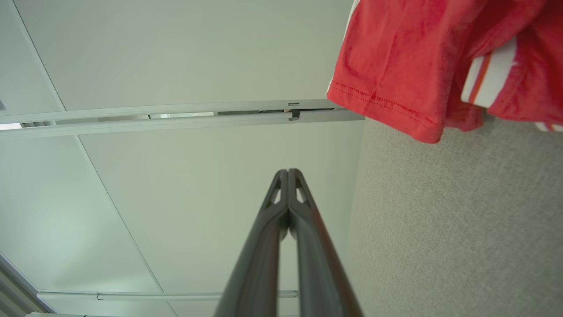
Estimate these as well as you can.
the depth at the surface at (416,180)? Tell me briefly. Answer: 19.5 cm, roughly.
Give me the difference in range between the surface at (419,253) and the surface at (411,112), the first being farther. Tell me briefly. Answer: Close to 5.6 cm.
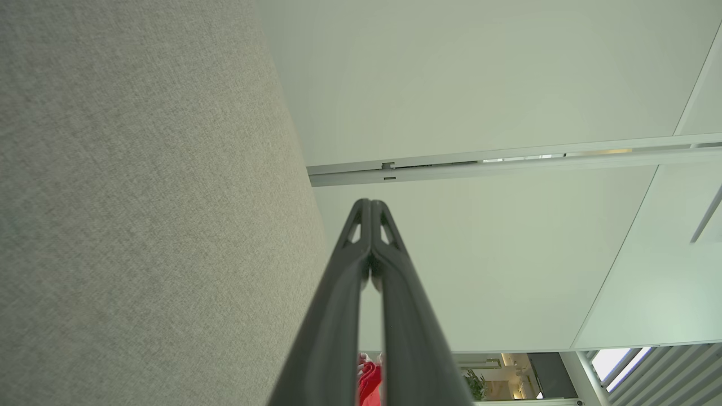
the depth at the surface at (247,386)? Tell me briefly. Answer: 21.4 cm, roughly.
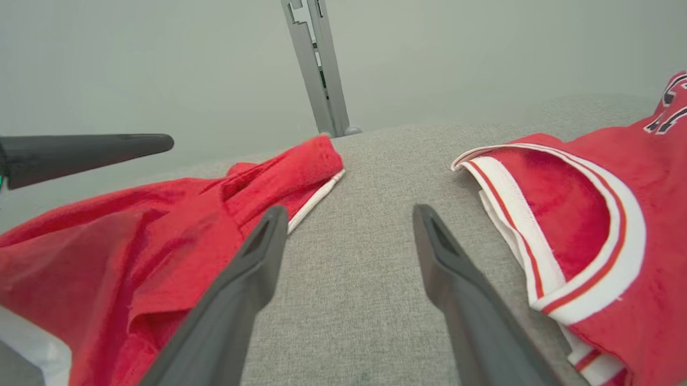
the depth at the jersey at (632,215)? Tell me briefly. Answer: 16.4 cm, roughly.
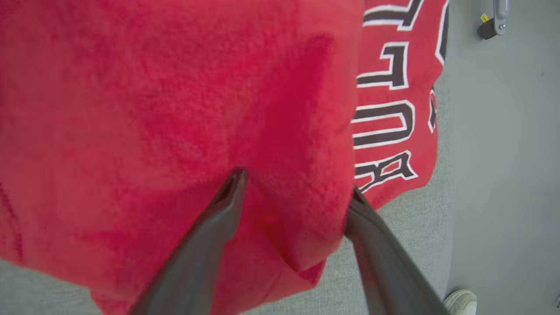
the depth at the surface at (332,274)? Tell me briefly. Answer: 13.8 cm, roughly.
